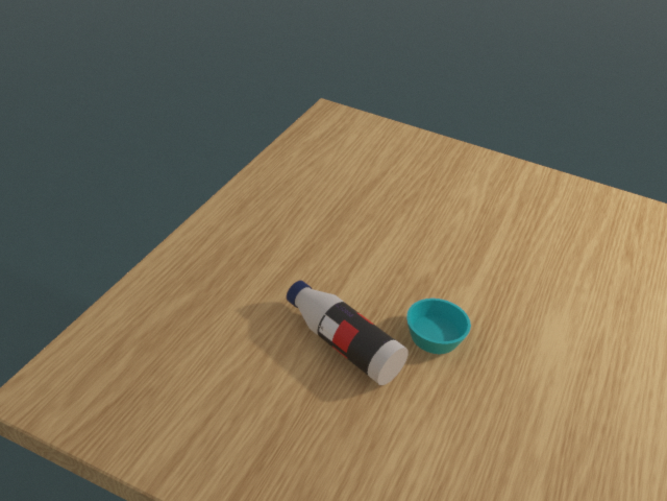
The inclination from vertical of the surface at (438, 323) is 89 deg.
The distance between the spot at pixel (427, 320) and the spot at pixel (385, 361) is 125 mm.
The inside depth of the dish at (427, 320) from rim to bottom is 20 mm.
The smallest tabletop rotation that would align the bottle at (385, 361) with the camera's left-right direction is 45 deg.
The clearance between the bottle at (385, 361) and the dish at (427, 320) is 32 mm.
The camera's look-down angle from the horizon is 39 deg.
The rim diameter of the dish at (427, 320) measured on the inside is 67 mm.
